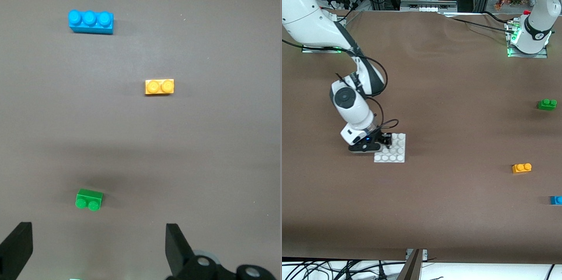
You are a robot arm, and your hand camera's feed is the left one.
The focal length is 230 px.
Ignoring sideways offset, the green brick near x=88, y=200 is ahead of the fingertips along the tool axis by 39 centimeters.
Centering the tool tip on the green brick near x=88, y=200 calls for a sideways translation of 5 centimeters left.
